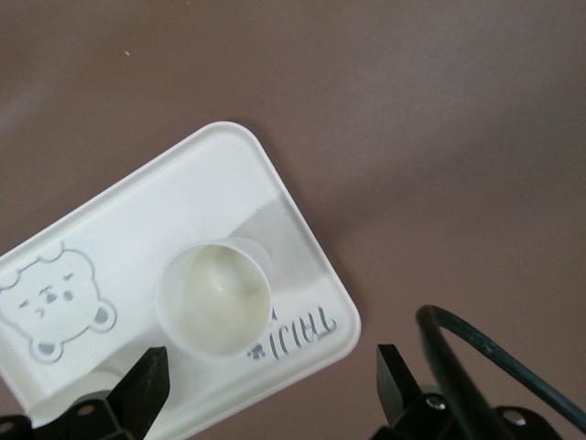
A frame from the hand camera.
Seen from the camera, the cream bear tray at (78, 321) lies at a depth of 323 mm.
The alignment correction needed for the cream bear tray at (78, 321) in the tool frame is 187 mm to the left and 50 mm down.
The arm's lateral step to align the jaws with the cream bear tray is 187 mm to the left.
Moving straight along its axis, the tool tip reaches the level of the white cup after 126 mm.
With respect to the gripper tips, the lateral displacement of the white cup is 56 mm to the left.
